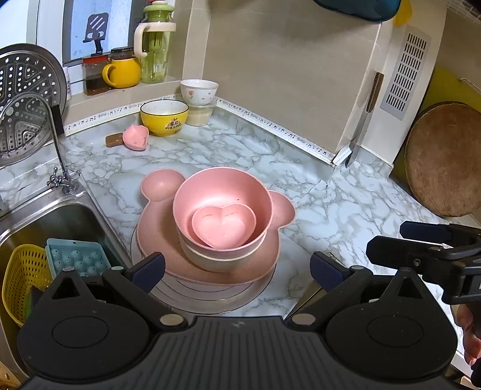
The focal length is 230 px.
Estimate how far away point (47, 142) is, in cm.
38.7
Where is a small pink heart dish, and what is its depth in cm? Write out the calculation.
Location: (224, 223)
Edge pixels: (193, 229), (256, 224)
Apparent span = sqrt((256 - 193)**2 + (229 - 224)**2) = 63 px
True span ~ 7.8 cm
Depth = focal length * true span / apparent span = 230 * 7.8 / 63 = 28.5 cm
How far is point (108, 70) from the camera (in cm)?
44.4
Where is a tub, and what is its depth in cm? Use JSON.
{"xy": [199, 116], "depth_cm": 63.0}
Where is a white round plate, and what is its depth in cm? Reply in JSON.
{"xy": [210, 300], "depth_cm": 25.7}
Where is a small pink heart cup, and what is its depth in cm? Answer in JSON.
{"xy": [137, 137], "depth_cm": 50.7}
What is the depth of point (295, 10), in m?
0.374
